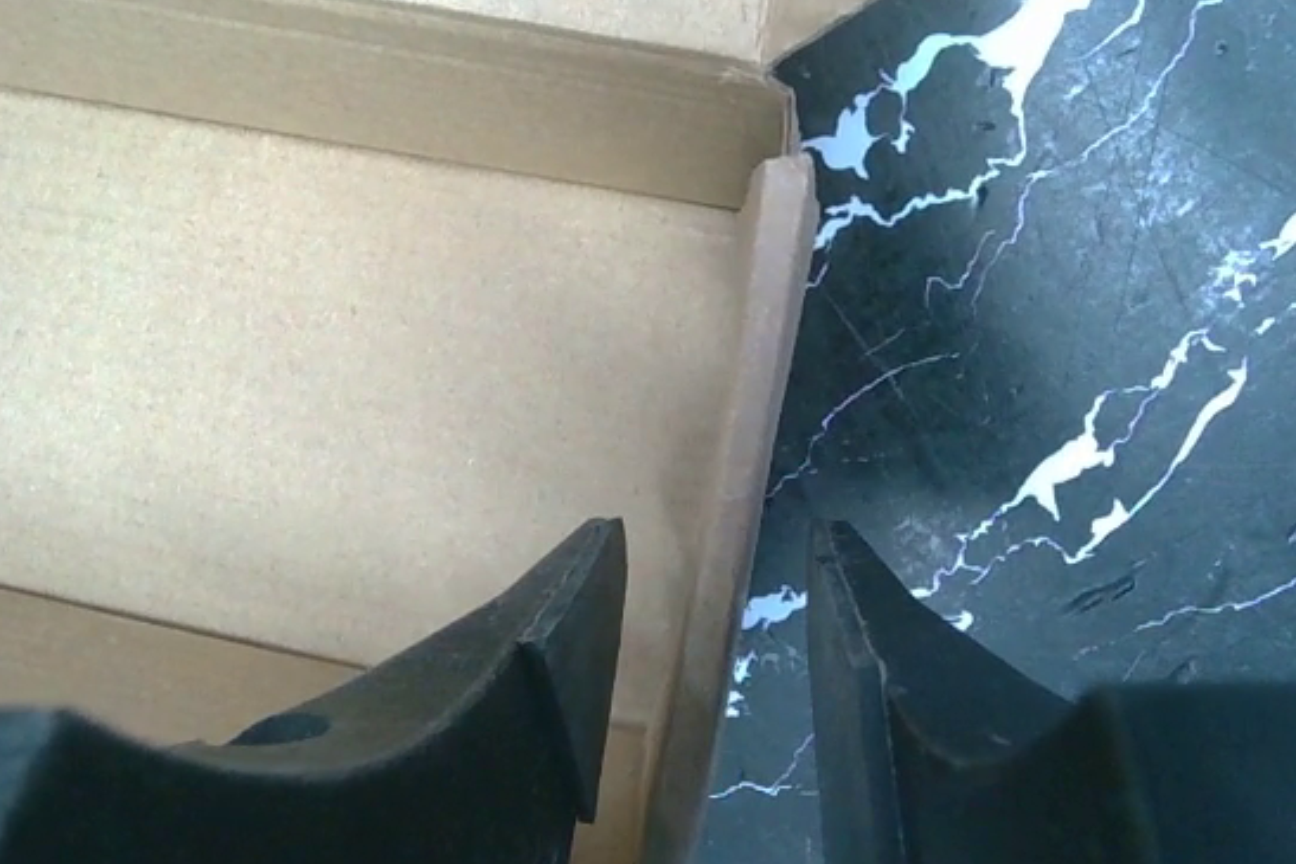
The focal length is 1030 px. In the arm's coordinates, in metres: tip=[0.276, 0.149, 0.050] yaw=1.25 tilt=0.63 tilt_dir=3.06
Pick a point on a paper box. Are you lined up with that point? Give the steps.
Paper box: at (283, 195)
Going straight down, the gripper lands at: (708, 541)
Offset right in the picture ~ -0.076 m
Offset up in the picture ~ 0.048 m
Picture right, in the arm's axes = (cos(yaw), sin(yaw)) = (cos(1.25), sin(1.25)) = (0.315, 0.949)
Picture up, in the arm's axes = (-sin(yaw), cos(yaw)) = (-0.949, 0.315)
Move = offset right * picture right + offset up * picture up = -0.076 * (0.315, 0.949) + 0.048 * (-0.949, 0.315) = (-0.069, -0.057) m
New position = tip + move = (0.276, 0.149) + (-0.069, -0.057) = (0.207, 0.092) m
Distance to move = sqrt((-0.069)**2 + (-0.057)**2) = 0.089 m
Lined up (within 0.02 m)? 0.089 >= 0.02, so no
